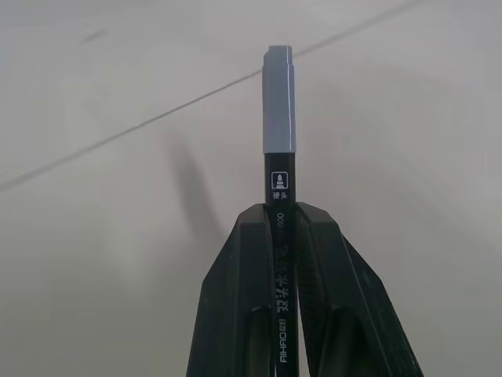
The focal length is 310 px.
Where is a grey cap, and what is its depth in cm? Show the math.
Position in the image: (278, 101)
Edges: (277, 45), (279, 152)
Size in the image = sqrt((279 - 277)^2 + (152 - 45)^2) = 107 px
Physical size ≈ 3.4 cm
Distance = focal length * physical size / size in the image = 310 * 3.4 / 107 = 9.9 cm
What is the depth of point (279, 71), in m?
0.094
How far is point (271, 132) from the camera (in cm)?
9.2
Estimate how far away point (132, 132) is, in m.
0.186
